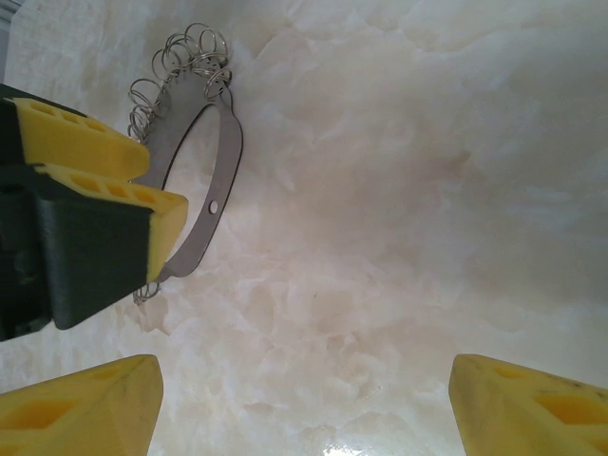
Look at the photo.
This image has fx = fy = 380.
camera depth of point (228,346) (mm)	212
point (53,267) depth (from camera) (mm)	125
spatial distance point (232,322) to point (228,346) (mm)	14
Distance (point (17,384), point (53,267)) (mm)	416
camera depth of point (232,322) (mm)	212
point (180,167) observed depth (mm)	261
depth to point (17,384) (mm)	422
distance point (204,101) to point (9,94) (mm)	111
